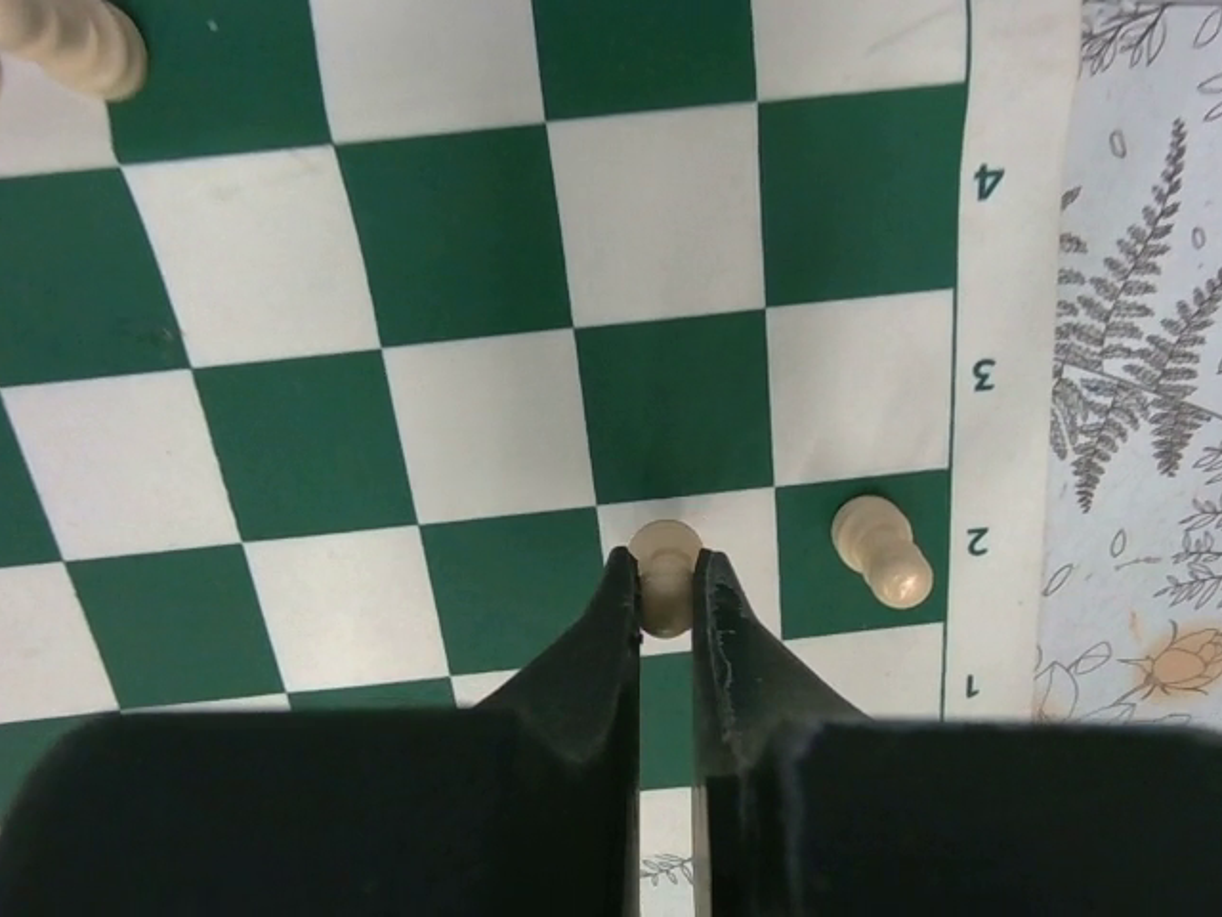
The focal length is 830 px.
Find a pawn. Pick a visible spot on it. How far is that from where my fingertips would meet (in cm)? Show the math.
Where the fingertips would meet: at (673, 569), depth ≈ 14.9 cm
Pawn: at (875, 545), depth ≈ 16.0 cm
Forward = object depth − fingertip depth = 16.0 − 14.9 = 1.1 cm
Right of the fingertips ≈ 3.9 cm
Down from the fingertips ≈ -0.3 cm
Total distance = √(forward² + right² + down²) = √(1.1² + 3.9² + (-0.3)²) = 4.1 cm
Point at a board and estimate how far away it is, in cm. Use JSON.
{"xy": [493, 277], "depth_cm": 15.4}
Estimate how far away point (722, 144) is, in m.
0.147
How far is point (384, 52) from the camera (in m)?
0.139
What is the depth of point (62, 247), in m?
0.148
